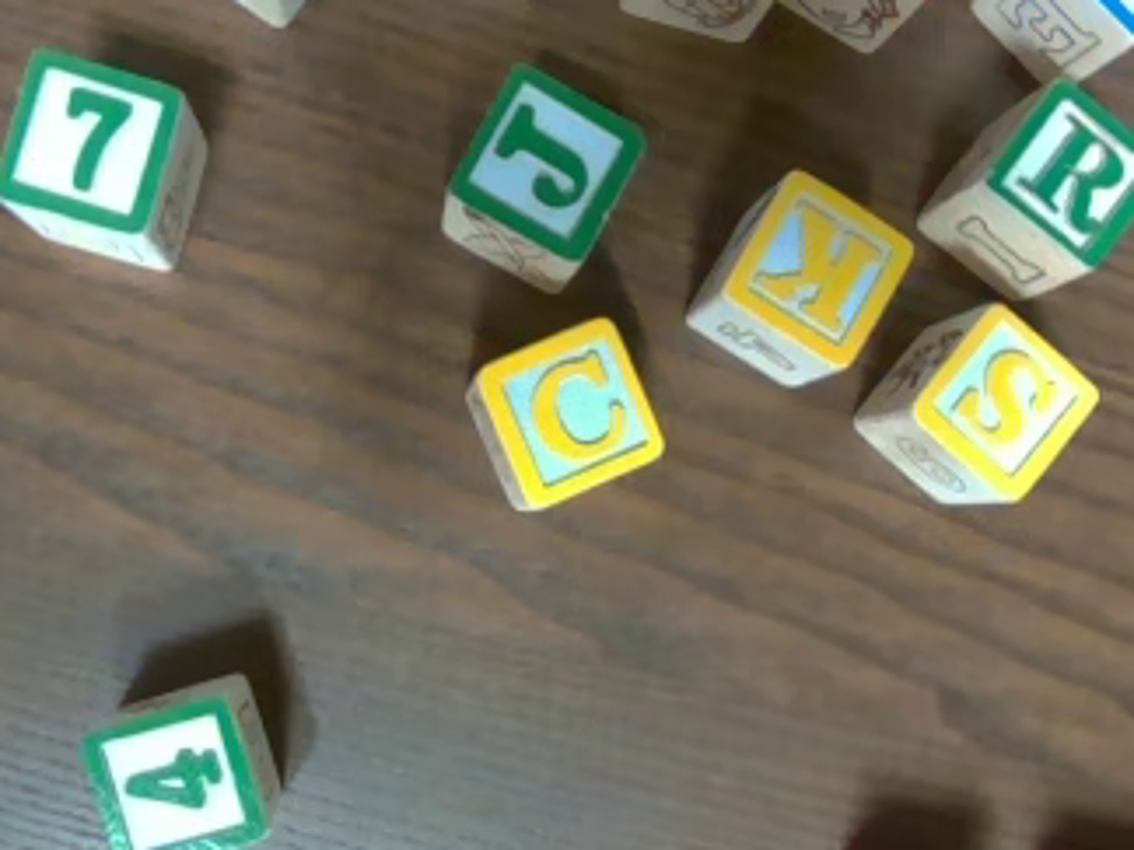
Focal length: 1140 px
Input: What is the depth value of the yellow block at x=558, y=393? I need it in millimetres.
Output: around 223 millimetres
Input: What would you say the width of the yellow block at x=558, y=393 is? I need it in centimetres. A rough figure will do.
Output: around 3 centimetres
